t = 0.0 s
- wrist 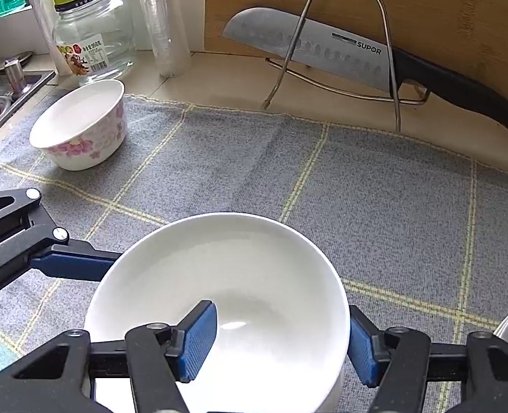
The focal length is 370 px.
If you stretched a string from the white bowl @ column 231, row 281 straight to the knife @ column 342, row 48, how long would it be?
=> 250 millimetres
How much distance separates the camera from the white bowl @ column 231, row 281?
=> 159 millimetres
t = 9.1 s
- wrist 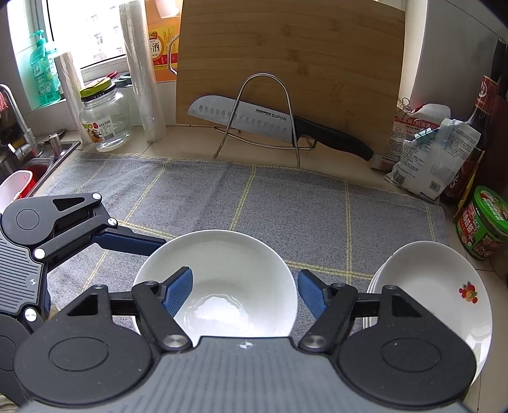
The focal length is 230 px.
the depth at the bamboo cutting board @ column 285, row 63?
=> 286 millimetres
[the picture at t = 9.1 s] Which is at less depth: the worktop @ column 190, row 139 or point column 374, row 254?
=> Point column 374, row 254
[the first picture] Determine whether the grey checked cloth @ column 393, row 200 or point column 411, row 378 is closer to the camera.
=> Point column 411, row 378
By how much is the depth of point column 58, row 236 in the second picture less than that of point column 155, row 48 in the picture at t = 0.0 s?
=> 329 millimetres
